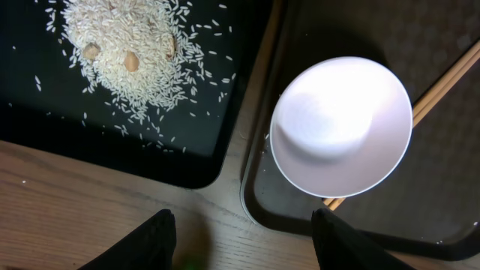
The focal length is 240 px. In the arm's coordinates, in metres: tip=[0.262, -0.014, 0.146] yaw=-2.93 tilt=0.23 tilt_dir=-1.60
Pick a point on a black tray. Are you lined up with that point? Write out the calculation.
Black tray: pixel (42, 126)
Where the gripper would land: (232, 137)
Error right in the image: about -0.186 m
Error up in the image: about 0.007 m
Image right, in the arm's axes = (cos(yaw), sin(yaw)) = (cos(-2.93), sin(-2.93)) = (-0.978, -0.210)
Image up, in the arm's axes = (-sin(yaw), cos(yaw)) = (0.210, -0.978)
Move = error right * image right + error up * image up = -0.186 * (-0.978, -0.210) + 0.007 * (0.210, -0.978) = (0.183, 0.032) m
Goal = tip + move = (0.262, -0.014) + (0.183, 0.032) = (0.445, 0.018) m
Length of the move = sqrt(0.183^2 + 0.032^2) = 0.186 m
Lined up (within 0.02 m)? 0.186 >= 0.02, so no
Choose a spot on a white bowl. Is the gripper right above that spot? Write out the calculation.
White bowl: pixel (340, 124)
Where the gripper would land: (232, 137)
Error right in the image: about 0.107 m
Error up in the image: about 0.011 m
Image right, in the arm's axes = (cos(yaw), sin(yaw)) = (cos(-2.93), sin(-2.93)) = (-0.978, -0.210)
Image up, in the arm's axes = (-sin(yaw), cos(yaw)) = (0.210, -0.978)
Move = error right * image right + error up * image up = 0.107 * (-0.978, -0.210) + 0.011 * (0.210, -0.978) = (-0.102, -0.033) m
Goal = tip + move = (0.262, -0.014) + (-0.102, -0.033) = (0.160, -0.047) m
Length of the move = sqrt((-0.102)^2 + (-0.033)^2) = 0.107 m
Lined up (within 0.02 m)? 0.107 >= 0.02, so no
